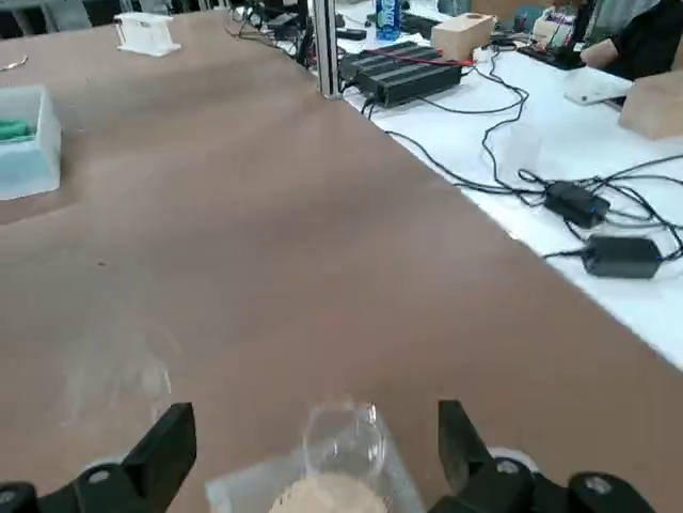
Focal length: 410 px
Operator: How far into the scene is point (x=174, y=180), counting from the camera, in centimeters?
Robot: approximately 79.5 centimeters
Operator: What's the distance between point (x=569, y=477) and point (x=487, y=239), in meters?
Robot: approximately 0.337 meters
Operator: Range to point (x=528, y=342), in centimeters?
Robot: approximately 49.1 centimeters
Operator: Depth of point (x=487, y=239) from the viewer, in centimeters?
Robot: approximately 62.6 centimeters
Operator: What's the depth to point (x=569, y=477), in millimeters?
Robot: approximately 382 millimeters
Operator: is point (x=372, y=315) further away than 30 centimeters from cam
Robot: yes
